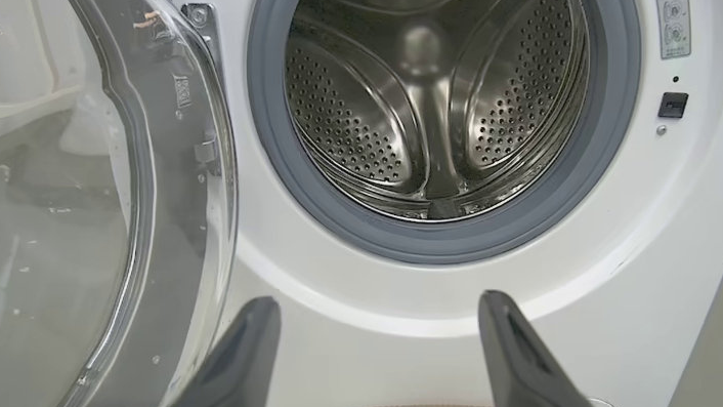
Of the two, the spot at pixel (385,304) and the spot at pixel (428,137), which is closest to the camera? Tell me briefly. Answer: That would be the spot at pixel (385,304).
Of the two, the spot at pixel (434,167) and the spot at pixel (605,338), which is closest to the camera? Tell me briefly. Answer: That would be the spot at pixel (605,338).
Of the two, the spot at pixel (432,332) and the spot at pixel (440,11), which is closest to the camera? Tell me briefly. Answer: That would be the spot at pixel (432,332).
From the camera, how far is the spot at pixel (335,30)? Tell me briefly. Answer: 0.699 m or so.
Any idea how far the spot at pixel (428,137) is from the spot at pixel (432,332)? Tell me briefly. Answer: I'd say 0.345 m.
